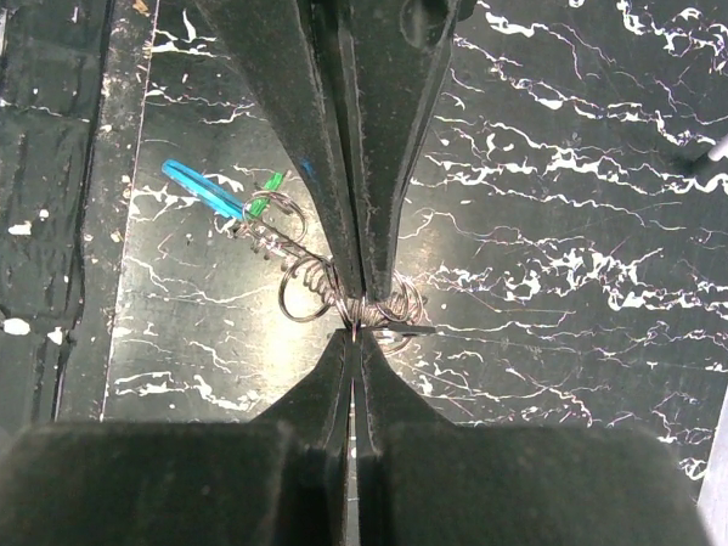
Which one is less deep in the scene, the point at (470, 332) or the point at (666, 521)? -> The point at (666, 521)
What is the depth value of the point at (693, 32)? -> 510 millimetres
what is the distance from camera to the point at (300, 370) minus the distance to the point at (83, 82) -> 73 millimetres
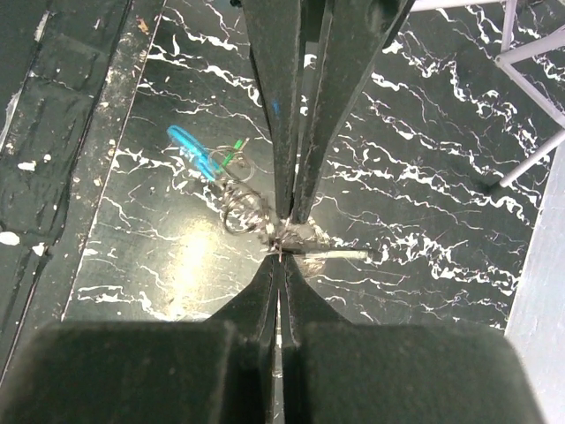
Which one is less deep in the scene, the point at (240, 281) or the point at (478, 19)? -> The point at (240, 281)
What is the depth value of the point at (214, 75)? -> 410 millimetres
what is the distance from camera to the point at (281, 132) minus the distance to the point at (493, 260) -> -493 millimetres
